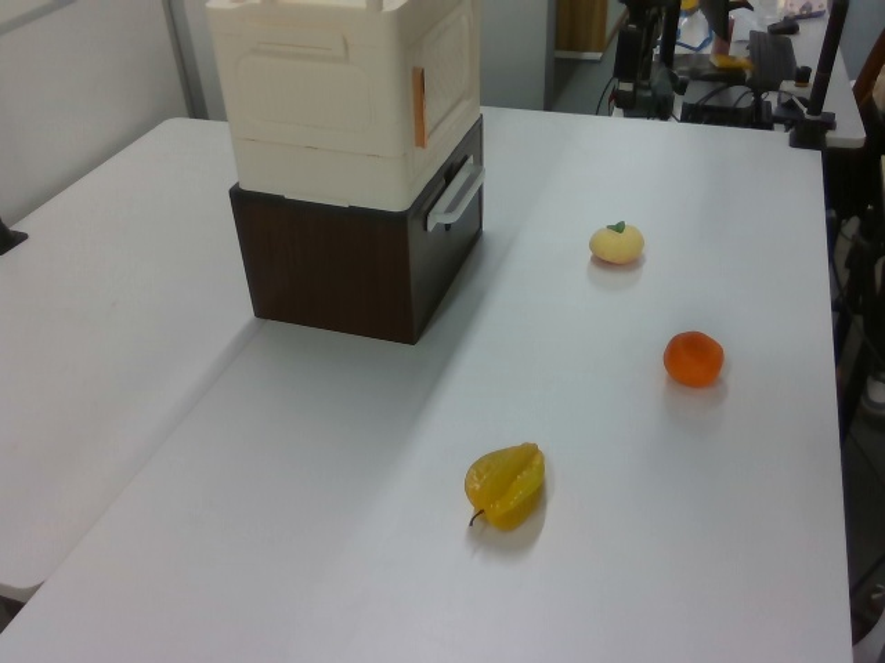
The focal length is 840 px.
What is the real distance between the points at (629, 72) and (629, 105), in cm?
5.1
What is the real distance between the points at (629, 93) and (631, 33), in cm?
7.5
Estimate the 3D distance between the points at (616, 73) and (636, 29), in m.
0.053
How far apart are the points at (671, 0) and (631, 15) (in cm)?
4.6
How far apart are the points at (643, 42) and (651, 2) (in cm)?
4.8
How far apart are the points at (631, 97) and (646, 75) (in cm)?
9.4
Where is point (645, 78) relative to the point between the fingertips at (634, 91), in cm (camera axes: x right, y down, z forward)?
2.1, -2.6, 2.8
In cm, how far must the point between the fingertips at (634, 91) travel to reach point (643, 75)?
4.3
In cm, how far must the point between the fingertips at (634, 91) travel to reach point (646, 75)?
4.4
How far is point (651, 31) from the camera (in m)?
0.979
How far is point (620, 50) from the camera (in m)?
0.957
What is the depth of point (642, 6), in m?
0.951
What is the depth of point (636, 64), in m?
0.958
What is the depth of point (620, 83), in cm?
100.3
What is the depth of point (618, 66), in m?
0.967
